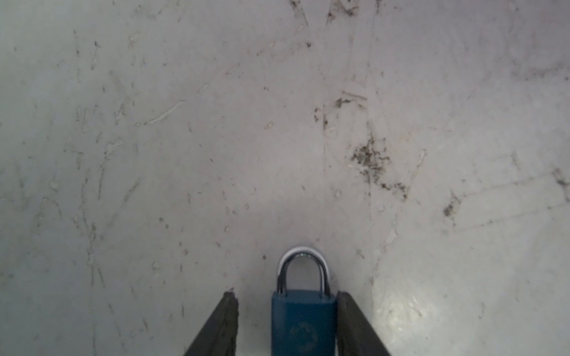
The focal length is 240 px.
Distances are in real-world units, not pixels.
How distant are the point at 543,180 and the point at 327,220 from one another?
0.086 m

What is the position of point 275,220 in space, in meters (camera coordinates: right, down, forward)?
(-0.004, 0.017, 0.102)

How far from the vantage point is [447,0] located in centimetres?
9.6

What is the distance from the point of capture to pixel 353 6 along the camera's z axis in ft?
0.326

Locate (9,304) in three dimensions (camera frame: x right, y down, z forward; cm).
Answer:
(-12.4, 5.3, 11.1)

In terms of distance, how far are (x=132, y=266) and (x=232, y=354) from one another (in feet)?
0.183

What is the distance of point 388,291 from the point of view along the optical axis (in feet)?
0.322

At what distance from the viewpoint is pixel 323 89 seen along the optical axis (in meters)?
0.100

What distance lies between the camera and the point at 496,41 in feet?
0.311

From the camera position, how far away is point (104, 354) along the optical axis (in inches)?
4.24

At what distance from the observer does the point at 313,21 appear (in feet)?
0.330

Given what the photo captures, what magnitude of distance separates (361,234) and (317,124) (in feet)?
0.152

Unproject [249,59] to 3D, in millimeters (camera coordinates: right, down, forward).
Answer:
(-15, -48, 103)

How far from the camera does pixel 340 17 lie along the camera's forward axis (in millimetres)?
100

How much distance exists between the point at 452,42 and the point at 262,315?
131 mm

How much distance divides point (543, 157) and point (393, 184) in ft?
0.192

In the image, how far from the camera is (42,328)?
11.0 centimetres

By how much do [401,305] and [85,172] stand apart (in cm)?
14.5
